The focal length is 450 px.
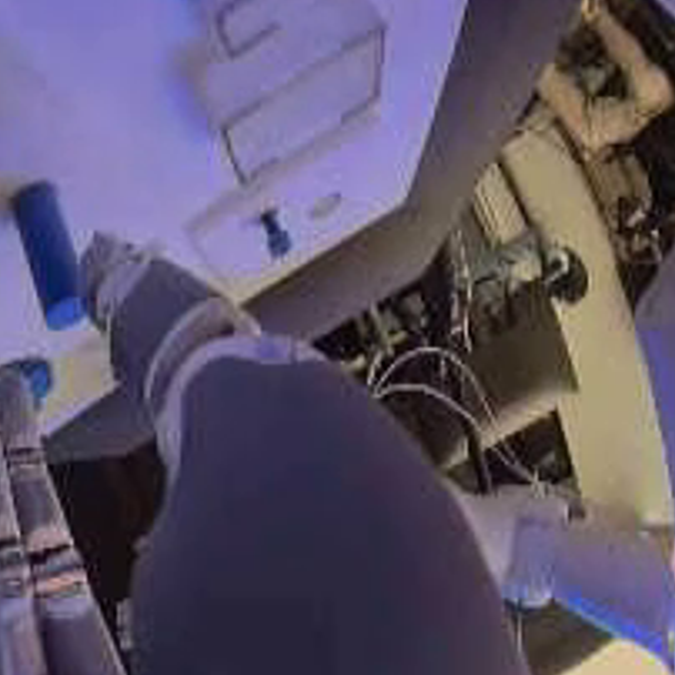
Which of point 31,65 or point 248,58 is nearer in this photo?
point 31,65

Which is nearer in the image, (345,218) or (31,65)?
(31,65)

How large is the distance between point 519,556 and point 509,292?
1229 mm

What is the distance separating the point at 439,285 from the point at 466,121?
509mm

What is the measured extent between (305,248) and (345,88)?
0.599 feet

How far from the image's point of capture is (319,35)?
152mm

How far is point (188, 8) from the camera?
0.126 m

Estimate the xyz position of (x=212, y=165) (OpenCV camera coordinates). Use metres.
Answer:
(-0.054, -0.065, 0.203)

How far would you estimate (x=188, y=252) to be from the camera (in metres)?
0.249

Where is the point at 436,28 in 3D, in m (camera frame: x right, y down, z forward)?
(0.056, -0.119, 0.215)

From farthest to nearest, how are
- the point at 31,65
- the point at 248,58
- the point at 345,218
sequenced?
the point at 345,218 > the point at 248,58 > the point at 31,65

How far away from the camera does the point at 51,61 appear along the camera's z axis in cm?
10.5

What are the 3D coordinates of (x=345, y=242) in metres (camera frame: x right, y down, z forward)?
(0.009, -0.067, 0.415)

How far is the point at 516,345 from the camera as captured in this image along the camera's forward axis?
5.362ft

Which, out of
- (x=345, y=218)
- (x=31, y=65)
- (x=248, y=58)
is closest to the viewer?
(x=31, y=65)

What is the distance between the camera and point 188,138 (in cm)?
17.7

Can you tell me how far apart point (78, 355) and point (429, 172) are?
302 millimetres

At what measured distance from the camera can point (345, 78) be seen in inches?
6.97

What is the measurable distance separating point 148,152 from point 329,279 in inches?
13.19

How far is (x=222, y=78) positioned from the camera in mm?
146

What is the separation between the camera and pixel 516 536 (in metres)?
0.542
